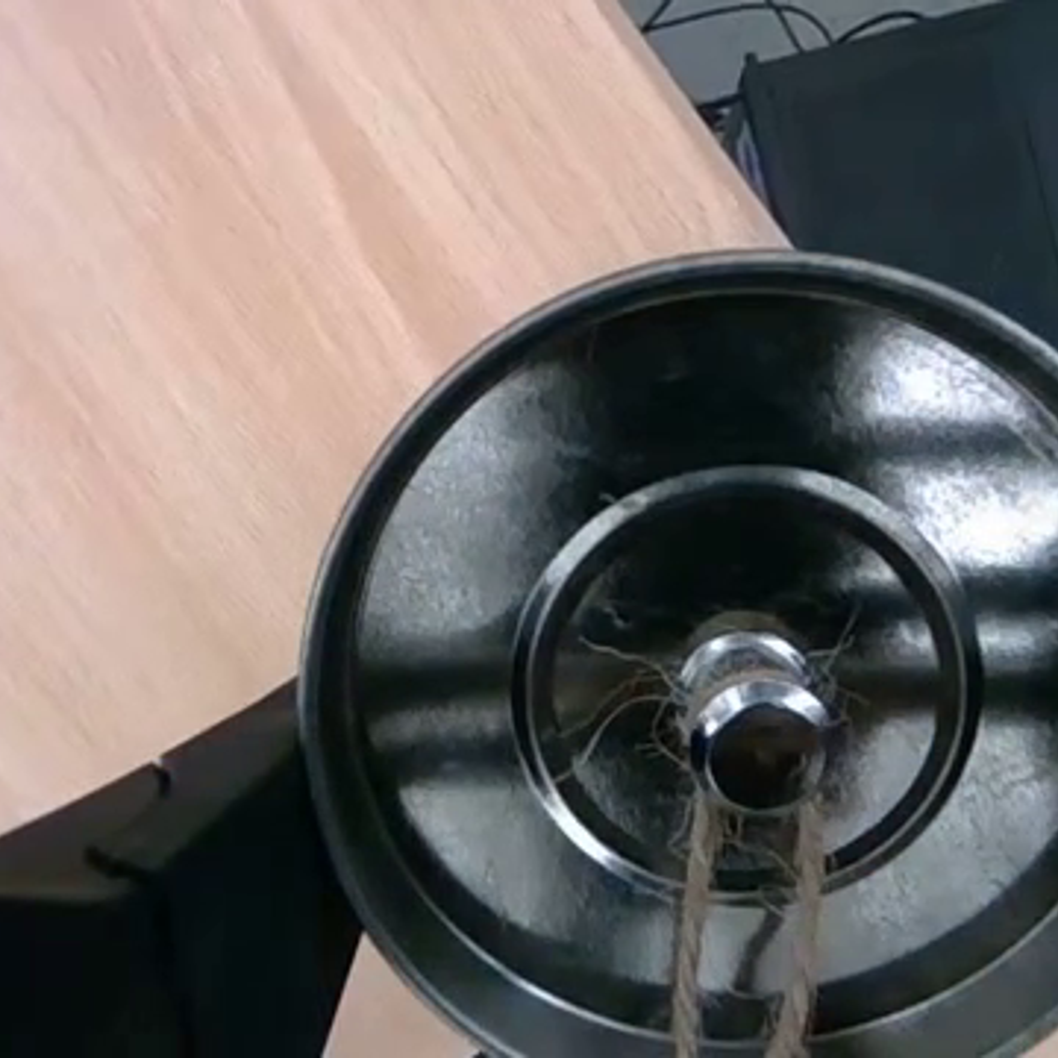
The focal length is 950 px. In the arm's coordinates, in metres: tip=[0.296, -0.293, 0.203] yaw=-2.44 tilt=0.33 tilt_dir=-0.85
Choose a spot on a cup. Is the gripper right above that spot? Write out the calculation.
Cup: at (756, 662)
Spot straight below the gripper: (733, 687)
Offset right in the image ~ -0.001 m
Offset up in the image ~ 0.008 m
Image right, in the arm's axes = (cos(yaw), sin(yaw)) = (cos(-2.44), sin(-2.44)) = (-0.764, -0.645)
Image up, in the arm's axes = (-sin(yaw), cos(yaw)) = (0.645, -0.764)
Move = offset right * image right + offset up * image up = -0.001 * (-0.764, -0.645) + 0.008 * (0.645, -0.764) = (0.006, -0.005) m
New position = tip + move = (0.296, -0.293) + (0.006, -0.005) = (0.302, -0.298) m
Distance to move = sqrt(0.006**2 + (-0.005)**2) = 0.008 m
Lined up (within 0.02 m)? 0.008 < 0.02, so yes
